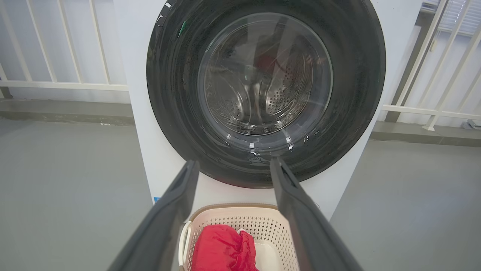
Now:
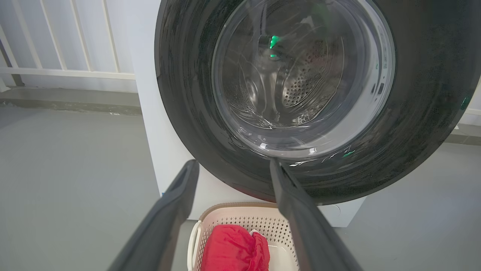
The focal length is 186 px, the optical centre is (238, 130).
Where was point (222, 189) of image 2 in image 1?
[211, 191]
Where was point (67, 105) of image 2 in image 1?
[58, 117]
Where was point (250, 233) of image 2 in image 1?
[237, 232]
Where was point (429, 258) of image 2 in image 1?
[405, 250]
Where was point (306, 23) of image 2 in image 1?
[277, 43]
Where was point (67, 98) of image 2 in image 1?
[57, 109]
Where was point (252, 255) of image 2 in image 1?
[239, 251]
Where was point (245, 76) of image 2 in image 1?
[231, 87]
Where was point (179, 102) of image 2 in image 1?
[169, 113]
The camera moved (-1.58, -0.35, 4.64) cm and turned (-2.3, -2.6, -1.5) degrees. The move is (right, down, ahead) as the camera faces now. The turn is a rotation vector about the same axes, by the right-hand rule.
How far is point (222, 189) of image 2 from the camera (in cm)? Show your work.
Same point in image 1: (211, 191)
Lens distortion: small
Without the rotation = (211, 191) rotated by (2.3, 2.6, 1.5) degrees = (218, 182)
Shift in y = 182 - 189 = -7 px, too small to triangulate
Estimated depth ~ 47.1 cm
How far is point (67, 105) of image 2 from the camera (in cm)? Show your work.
Same point in image 1: (58, 117)
Lens distortion: too large to triangulate
Estimated depth ~ 104.9 cm
